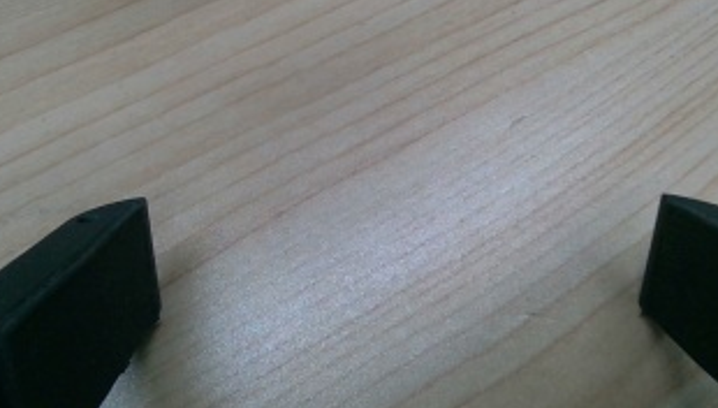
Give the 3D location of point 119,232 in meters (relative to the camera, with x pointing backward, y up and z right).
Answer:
(-0.079, -0.005, -0.038)

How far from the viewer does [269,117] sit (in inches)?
5.81

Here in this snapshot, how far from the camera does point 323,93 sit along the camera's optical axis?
5.97 inches

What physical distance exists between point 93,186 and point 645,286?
0.14 m

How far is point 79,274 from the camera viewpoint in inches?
2.69

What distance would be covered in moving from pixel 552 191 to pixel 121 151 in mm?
122

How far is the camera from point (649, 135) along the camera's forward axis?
14.8 cm

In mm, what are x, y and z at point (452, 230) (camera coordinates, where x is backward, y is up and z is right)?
(-134, -7, 25)

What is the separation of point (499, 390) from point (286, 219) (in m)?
0.07

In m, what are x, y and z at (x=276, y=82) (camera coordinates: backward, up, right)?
(-0.153, 0.038, -0.025)

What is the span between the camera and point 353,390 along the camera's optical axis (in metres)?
0.12

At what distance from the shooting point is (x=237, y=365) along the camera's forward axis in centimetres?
11.8

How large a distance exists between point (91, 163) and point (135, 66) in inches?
1.41

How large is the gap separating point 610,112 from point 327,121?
85mm

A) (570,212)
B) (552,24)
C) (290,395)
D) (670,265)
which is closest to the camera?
(670,265)

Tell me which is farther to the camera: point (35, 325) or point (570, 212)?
point (570, 212)

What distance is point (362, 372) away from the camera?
4.67 inches

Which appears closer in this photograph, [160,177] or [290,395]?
[290,395]

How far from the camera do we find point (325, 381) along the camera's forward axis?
4.63 inches

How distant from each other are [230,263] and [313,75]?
6.4cm

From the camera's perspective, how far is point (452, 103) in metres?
0.15

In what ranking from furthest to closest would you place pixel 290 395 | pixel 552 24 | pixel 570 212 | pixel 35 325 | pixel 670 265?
pixel 552 24 → pixel 570 212 → pixel 290 395 → pixel 670 265 → pixel 35 325
